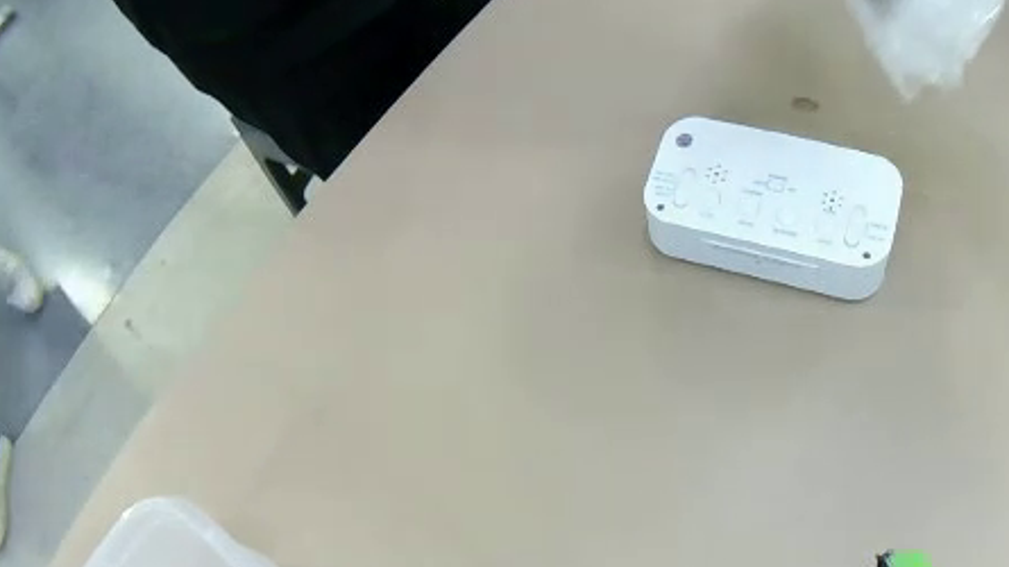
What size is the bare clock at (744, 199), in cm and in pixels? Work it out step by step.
Real size: about 13.6 cm
Edges: (649, 176), (893, 236)
Apparent size = sqrt((893 - 649)^2 + (236 - 176)^2) = 251 px
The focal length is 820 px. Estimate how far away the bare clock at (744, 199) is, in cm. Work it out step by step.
Depth = focal length * real size / apparent size = 820 * 13.6 / 251 = 44.4 cm
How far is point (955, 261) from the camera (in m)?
0.447
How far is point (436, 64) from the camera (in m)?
0.549
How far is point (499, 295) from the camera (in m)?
0.483
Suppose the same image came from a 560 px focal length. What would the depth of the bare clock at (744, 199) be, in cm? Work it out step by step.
Depth = focal length * real size / apparent size = 560 * 13.6 / 251 = 30.3 cm
